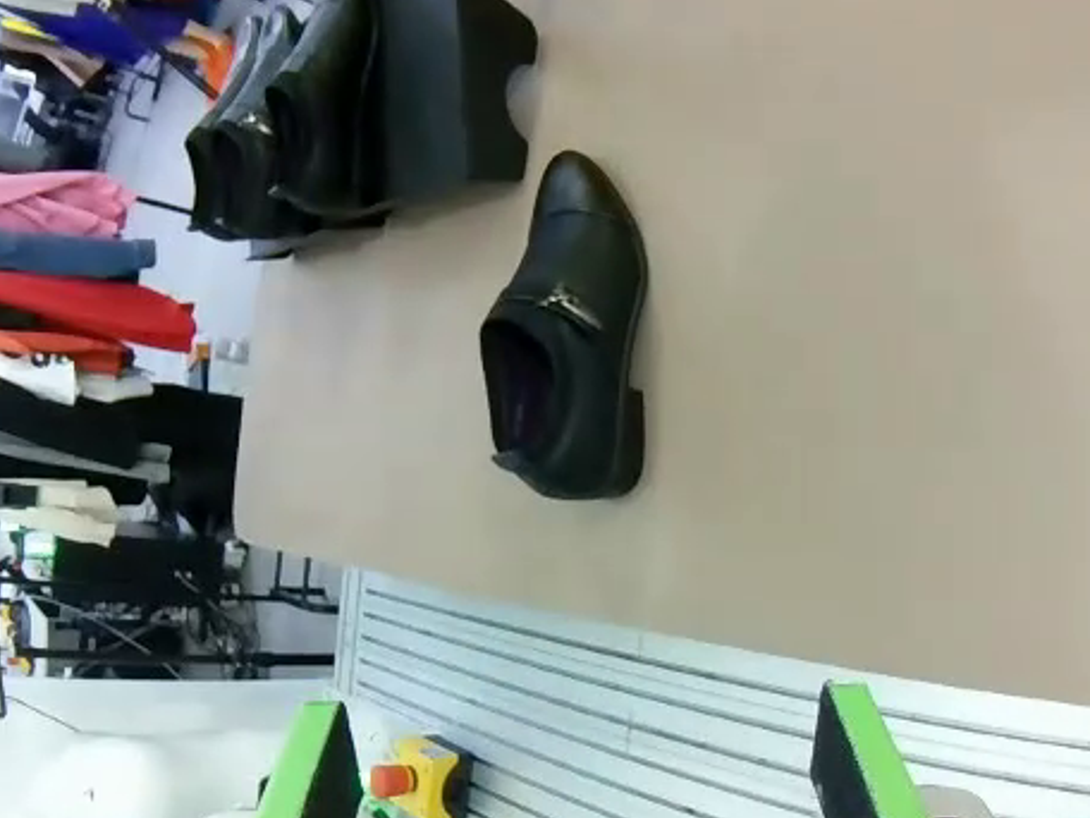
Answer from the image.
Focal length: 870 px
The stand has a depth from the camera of 682 mm.
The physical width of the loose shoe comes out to 108 mm.
